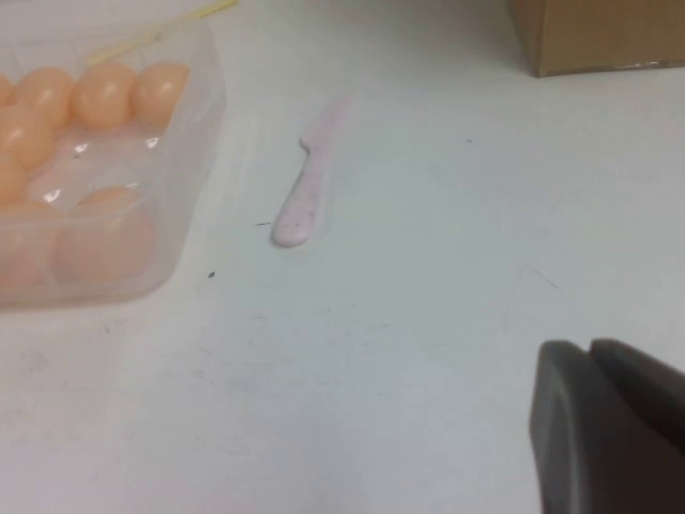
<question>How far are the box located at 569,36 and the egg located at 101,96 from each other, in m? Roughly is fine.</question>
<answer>0.32</answer>
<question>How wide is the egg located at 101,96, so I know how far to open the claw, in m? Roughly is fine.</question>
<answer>0.04</answer>
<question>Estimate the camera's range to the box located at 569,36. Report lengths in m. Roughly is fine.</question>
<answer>0.43</answer>
